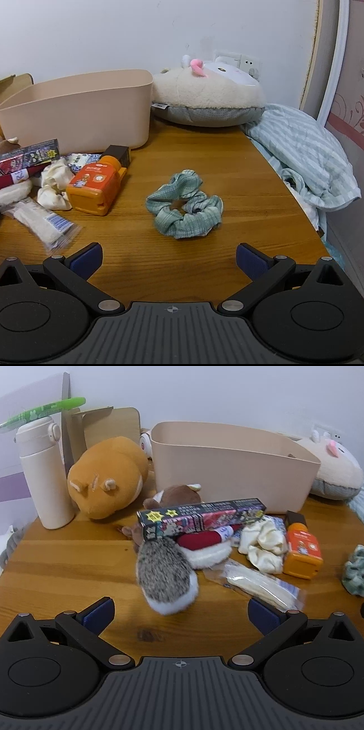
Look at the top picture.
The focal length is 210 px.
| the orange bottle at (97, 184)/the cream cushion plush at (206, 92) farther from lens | the cream cushion plush |
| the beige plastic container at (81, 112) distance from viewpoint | 27.7 centimeters |
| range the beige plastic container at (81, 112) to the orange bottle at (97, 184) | 13.4 centimeters |
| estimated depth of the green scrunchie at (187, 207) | 24.0 centimeters |
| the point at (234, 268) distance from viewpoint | 19.8 centimeters |
